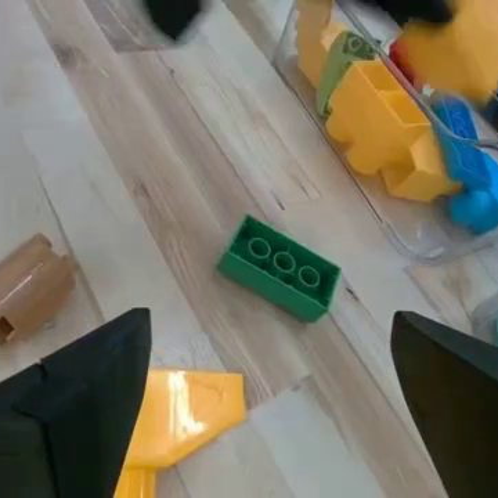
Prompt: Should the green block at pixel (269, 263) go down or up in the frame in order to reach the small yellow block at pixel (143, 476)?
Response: down

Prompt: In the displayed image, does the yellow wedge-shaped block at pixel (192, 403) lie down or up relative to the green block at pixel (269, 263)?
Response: down

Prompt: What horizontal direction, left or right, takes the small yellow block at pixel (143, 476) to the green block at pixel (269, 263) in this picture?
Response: right

